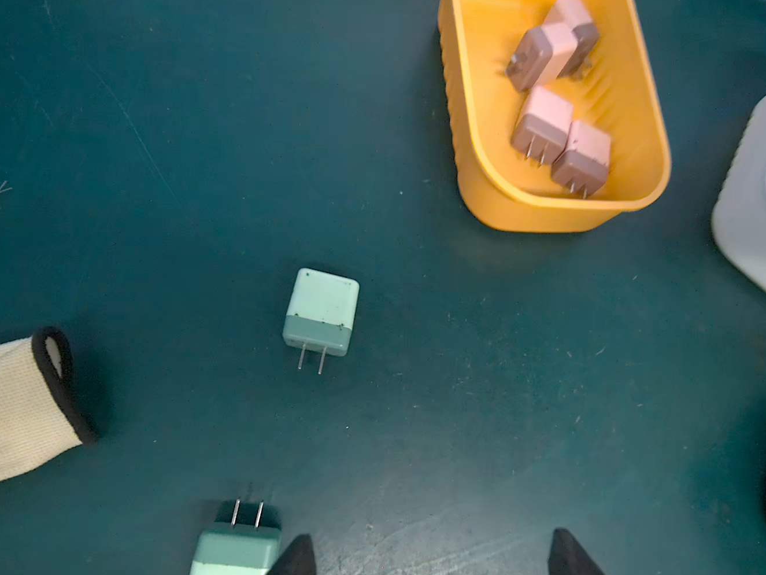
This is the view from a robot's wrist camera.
1. Which half of the photo, right or left, would you crop off to keep the light teal plug at 237,549?
A) left
B) right
B)
2. Does the right side of the frame lie nearer to the light teal plug at 237,549 than the left side does?
A) no
B) yes
A)
